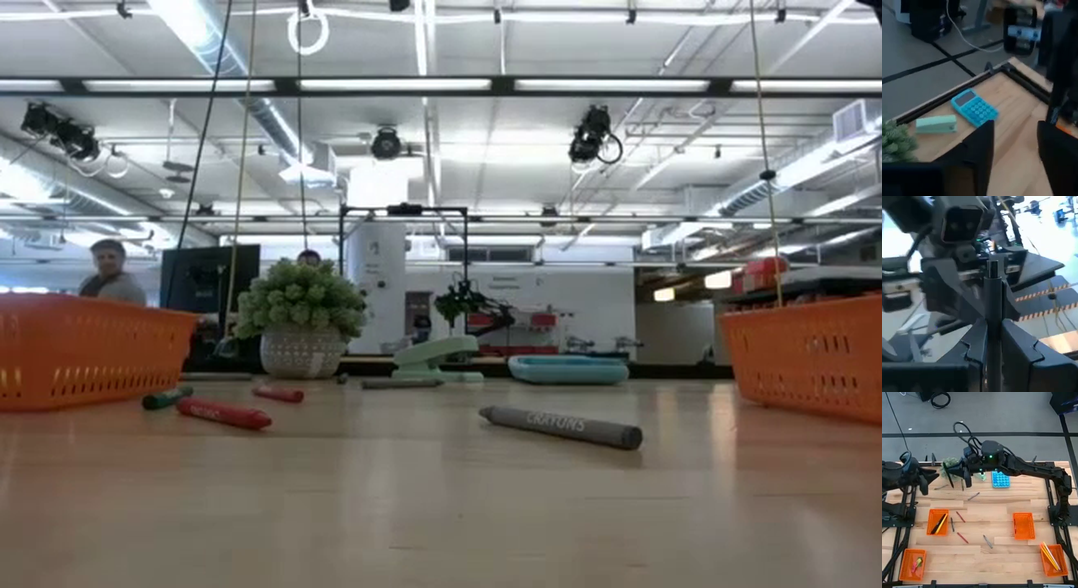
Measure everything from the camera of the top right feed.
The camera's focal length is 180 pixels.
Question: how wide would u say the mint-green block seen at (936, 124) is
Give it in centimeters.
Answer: approx. 5.2 cm

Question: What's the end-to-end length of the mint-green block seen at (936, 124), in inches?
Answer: approx. 4.3 in

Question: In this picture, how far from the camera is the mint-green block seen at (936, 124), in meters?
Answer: approx. 0.511 m

